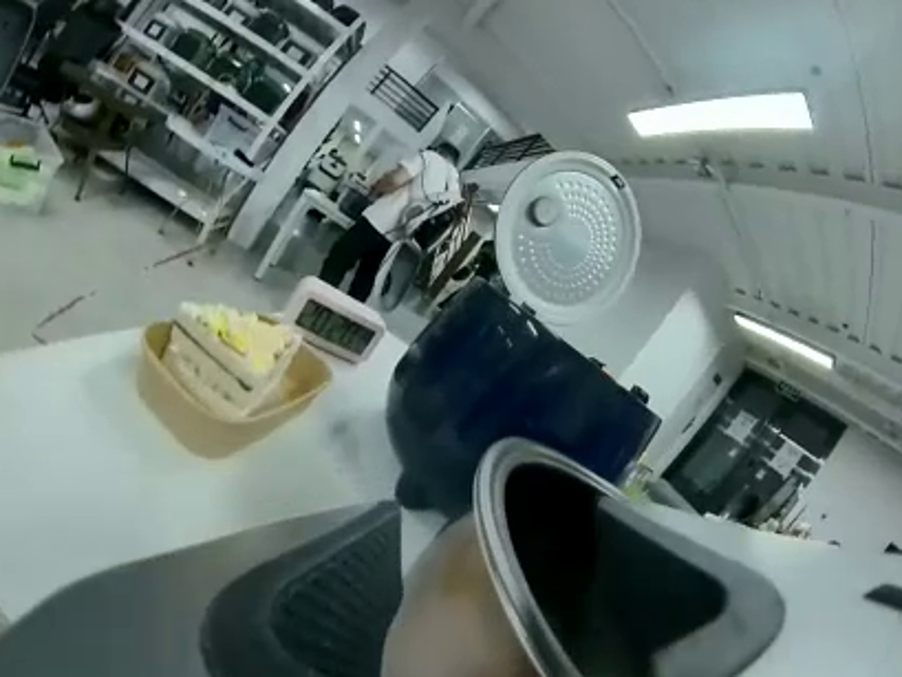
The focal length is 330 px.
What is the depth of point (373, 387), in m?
0.466
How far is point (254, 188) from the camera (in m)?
2.290
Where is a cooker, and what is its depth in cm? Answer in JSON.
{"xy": [503, 391], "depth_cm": 26.9}
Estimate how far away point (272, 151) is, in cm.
225.7
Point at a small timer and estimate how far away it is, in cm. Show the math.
Position in the image: (334, 316)
Opposite edges: (289, 295), (374, 348)
Span in pixels = √((374 - 289)² + (348 - 295)²) = 100 px
Actual span ≈ 13.9 cm
Distance = focal length · actual span / span in pixels = 330 · 13.9 / 100 = 45.9 cm
